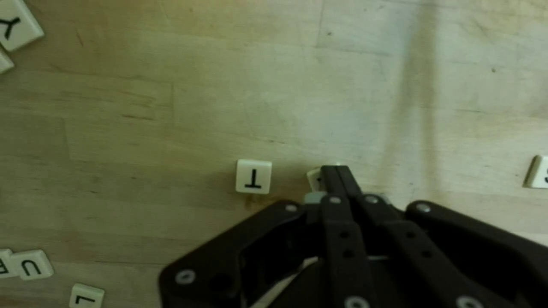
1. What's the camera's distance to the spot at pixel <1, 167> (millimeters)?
Approx. 171 mm.
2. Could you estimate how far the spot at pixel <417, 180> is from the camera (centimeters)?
Approx. 17.7 cm.
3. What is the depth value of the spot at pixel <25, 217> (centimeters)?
Approx. 18.3 cm.
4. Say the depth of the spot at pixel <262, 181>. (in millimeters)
Approx. 172 mm.
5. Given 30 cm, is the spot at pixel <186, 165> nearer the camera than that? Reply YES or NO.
YES.
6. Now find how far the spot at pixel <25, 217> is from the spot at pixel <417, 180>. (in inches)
Approx. 8.9 in.
